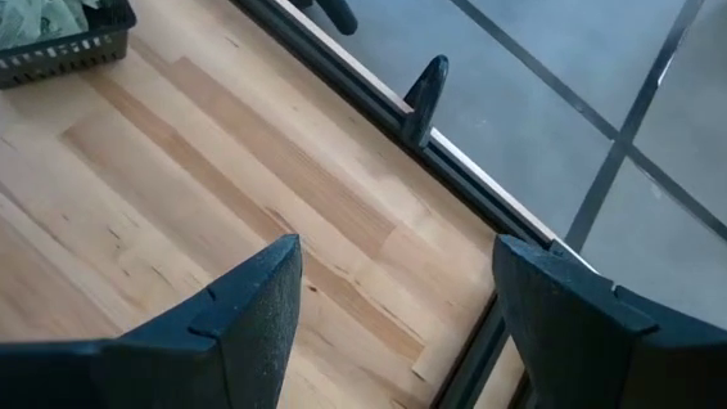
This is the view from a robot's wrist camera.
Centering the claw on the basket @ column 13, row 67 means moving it 23.8 centimetres left and 2.9 centimetres up.
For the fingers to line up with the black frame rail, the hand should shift 2.5 centimetres right.
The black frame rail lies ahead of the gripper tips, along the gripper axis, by 25.9 centimetres.
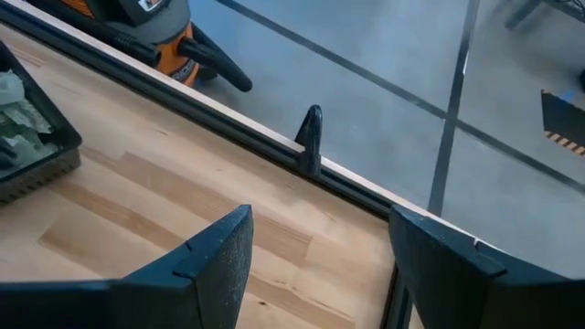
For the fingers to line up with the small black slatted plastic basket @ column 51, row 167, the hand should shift 23.0 centimetres left.
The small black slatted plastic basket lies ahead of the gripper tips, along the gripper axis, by 14.8 centimetres.
